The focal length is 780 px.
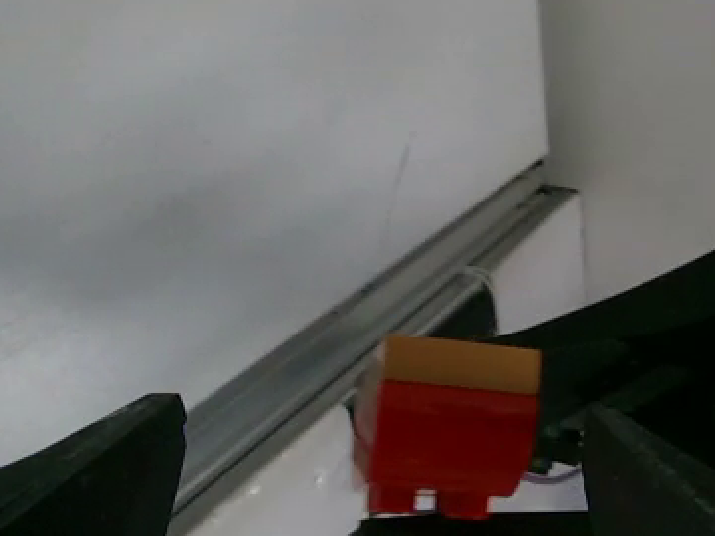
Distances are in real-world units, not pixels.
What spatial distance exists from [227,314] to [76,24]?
0.571 feet

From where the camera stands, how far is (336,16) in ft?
1.666

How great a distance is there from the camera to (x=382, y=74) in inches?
21.68

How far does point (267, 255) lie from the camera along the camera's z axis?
1.593ft

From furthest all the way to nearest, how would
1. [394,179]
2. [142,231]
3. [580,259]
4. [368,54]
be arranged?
[580,259] > [394,179] > [368,54] > [142,231]

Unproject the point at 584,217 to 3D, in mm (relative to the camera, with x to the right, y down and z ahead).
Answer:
(242, -54, 820)

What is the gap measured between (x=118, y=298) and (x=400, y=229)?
9.67 inches

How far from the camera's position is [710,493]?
0.298ft

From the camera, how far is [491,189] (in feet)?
2.260

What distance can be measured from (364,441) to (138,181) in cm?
26.8

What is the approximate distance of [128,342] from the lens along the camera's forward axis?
1.358 ft

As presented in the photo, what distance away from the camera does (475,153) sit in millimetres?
659

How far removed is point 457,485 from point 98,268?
274mm

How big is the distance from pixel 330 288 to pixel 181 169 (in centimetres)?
14.8

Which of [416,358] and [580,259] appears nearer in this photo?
[416,358]

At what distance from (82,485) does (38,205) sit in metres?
0.289

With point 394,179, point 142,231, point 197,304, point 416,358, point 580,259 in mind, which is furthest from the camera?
point 580,259

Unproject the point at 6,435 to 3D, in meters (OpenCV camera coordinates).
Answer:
(-0.162, 0.078, 0.367)

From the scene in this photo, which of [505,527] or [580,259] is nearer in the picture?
[505,527]

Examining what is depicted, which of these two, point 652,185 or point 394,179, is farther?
point 652,185

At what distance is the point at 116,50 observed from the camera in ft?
1.279

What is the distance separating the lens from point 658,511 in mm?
97

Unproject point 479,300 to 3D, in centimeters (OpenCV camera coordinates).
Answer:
(10.8, 2.9, 68.1)
